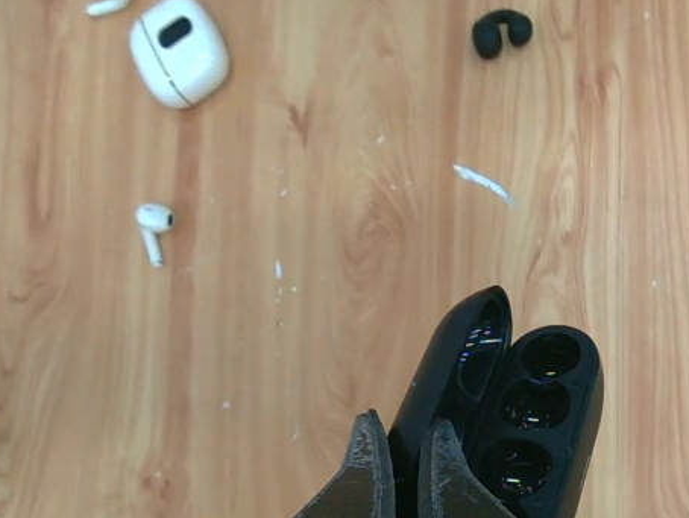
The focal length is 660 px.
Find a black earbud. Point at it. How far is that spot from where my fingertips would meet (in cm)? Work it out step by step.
Where the fingertips would meet: pixel (411, 432), depth ≈ 14.9 cm
Black earbud: pixel (487, 41), depth ≈ 29.3 cm
Forward = object depth − fingertip depth = 29.3 − 14.9 = 14.4 cm
Right of the fingertips ≈ 3.3 cm
Down from the fingertips ≈ -15.8 cm
Straight-line distance = √(forward² + right² + down²) = √(14.4² + 3.3² + (-15.8)²) = 21.6 cm
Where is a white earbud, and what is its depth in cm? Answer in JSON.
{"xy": [152, 213], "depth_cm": 32.8}
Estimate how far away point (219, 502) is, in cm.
31.6
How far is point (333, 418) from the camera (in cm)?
30.4
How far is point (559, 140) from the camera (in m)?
0.289
